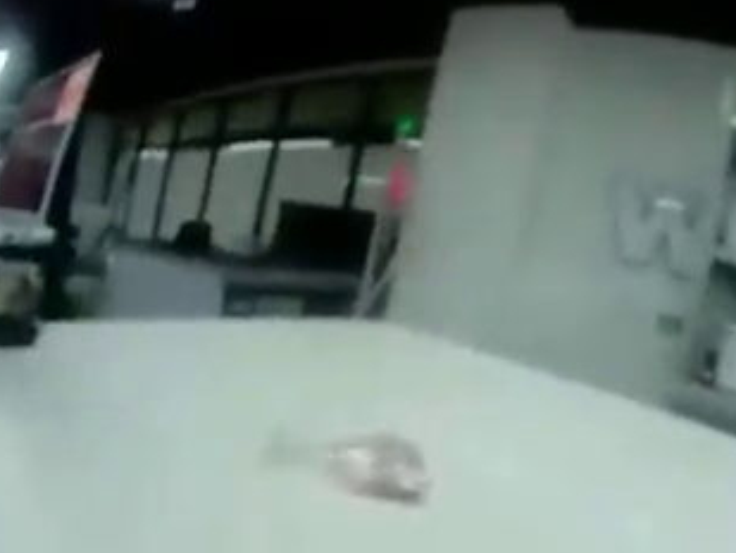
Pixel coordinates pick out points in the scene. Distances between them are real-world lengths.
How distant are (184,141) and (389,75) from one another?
2.296 m

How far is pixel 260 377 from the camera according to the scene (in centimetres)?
57.8

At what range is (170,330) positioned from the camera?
74.2 cm

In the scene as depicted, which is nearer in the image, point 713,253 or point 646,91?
point 713,253

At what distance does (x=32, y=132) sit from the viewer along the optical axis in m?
0.645

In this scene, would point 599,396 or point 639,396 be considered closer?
point 599,396

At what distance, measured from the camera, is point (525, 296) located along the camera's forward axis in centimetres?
268.1

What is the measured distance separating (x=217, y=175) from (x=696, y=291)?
4127 mm

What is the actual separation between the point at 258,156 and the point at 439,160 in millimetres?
2078

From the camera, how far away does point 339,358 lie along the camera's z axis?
76.4 cm

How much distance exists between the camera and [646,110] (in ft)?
7.953

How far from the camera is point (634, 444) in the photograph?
1.960ft

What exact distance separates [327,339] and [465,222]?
2.031 metres

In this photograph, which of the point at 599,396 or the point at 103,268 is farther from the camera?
the point at 103,268

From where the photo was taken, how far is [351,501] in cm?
32.1

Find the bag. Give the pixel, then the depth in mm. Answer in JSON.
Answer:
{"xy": [358, 463], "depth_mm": 351}

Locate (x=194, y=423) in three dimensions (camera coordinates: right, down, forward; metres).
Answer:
(-0.150, 0.121, 0.402)

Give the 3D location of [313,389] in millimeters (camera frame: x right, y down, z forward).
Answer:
(-63, 129, 569)
